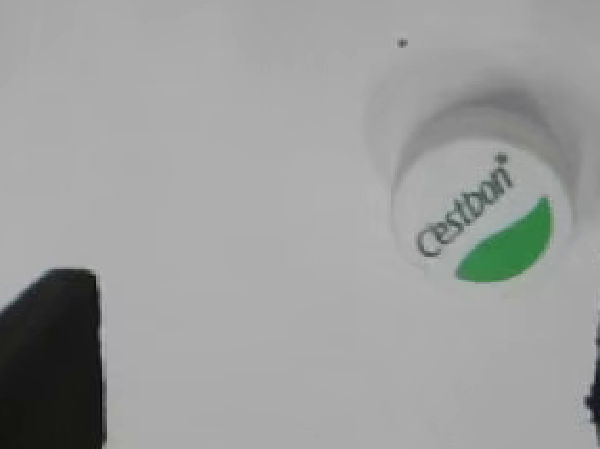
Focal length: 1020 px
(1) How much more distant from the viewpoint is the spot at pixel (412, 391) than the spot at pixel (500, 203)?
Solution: 1.3 in
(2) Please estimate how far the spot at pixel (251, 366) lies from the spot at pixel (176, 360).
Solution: 0.6 in
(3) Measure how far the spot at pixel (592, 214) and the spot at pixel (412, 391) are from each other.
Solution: 2.0 in
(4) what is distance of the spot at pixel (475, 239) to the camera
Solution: 6.7 in
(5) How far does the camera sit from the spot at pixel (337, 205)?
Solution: 7.3 in
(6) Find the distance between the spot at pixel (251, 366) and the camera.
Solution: 8.2 in
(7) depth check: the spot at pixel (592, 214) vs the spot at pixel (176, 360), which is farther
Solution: the spot at pixel (176, 360)
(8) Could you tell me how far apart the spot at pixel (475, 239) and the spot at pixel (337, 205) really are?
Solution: 1.1 in
